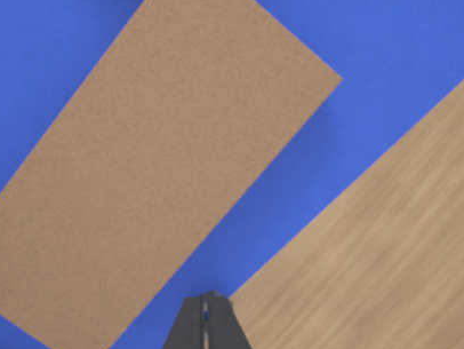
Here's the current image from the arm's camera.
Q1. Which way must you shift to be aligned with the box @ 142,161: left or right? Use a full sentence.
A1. In this image, the box @ 142,161 sits on the gripper's left.

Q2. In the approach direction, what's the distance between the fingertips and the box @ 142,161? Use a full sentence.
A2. In the gripper's forward direction, the gap from the tips to the box @ 142,161 measures 10.5 centimeters.

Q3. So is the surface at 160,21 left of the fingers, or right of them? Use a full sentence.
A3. To grasp the surface at 160,21, the jaws have to slide left.

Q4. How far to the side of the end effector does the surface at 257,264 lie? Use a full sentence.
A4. Taken left-right from the claw, the surface at 257,264 is located 3.5 centimeters to the right.

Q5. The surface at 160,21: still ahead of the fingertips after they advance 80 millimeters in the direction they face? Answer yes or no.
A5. Yes

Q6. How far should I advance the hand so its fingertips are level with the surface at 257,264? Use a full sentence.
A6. Along where the gripper points, the separation between its tips and the surface at 257,264 is 14.3 centimeters.

